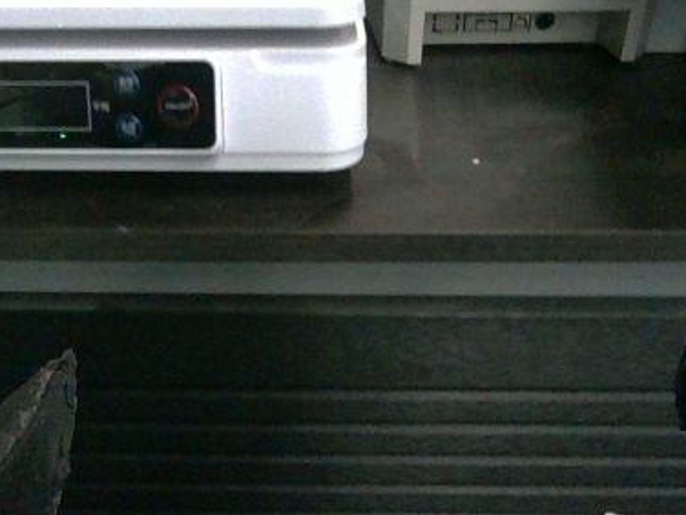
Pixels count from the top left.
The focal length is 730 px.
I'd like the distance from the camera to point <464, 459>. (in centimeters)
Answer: Around 38.2 cm.
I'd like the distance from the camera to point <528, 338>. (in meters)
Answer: Around 0.344 m.
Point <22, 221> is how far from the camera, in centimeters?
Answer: Around 30.8 cm.
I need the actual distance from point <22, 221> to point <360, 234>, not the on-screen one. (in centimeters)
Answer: Around 14.5 cm.
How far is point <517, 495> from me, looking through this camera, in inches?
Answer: Around 15.5 in.
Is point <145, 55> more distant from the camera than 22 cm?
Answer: Yes.
